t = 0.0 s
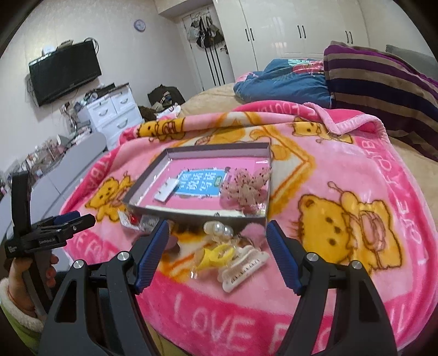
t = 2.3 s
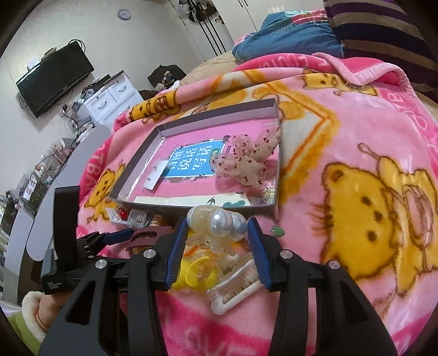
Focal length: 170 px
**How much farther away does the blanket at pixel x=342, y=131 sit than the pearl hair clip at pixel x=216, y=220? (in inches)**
Depth difference is 4.1 inches.

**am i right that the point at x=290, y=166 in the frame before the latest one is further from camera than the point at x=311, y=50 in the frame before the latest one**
No

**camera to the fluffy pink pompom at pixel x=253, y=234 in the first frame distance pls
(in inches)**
I'd say 8.7 inches.

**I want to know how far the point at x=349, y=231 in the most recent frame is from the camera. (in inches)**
5.0 inches.

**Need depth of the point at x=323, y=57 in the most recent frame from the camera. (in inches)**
Maybe 12.0 inches.

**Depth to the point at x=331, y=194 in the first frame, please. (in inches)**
Its depth is about 10.6 inches.

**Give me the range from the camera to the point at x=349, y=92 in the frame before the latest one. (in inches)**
15.5 inches or so.

